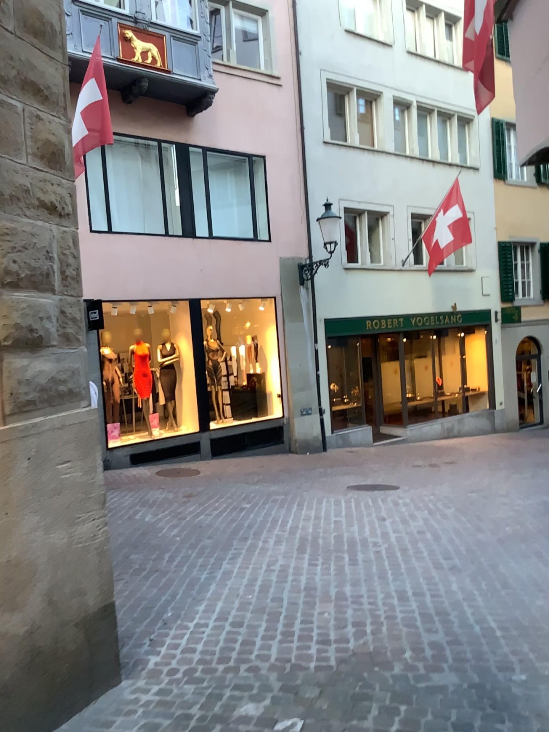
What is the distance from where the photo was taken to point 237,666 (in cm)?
315

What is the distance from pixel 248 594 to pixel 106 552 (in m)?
1.39

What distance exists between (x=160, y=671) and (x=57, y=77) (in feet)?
9.73

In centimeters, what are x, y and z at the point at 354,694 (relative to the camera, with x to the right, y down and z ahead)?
(37, 155, 281)

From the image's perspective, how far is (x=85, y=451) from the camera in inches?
114

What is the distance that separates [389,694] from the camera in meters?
2.80

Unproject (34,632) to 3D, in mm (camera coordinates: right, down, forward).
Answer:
(-988, 1133, 2529)

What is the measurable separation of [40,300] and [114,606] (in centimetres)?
232

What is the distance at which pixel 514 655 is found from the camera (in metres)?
3.20

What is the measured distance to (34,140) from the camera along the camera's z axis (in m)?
2.69

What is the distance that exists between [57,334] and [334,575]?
2745 mm

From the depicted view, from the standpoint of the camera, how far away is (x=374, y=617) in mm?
3674

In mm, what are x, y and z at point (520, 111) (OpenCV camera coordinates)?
(1442, -1438, 3568)

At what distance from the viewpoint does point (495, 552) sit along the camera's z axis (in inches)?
188

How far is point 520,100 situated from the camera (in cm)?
355

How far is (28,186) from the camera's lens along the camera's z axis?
264cm
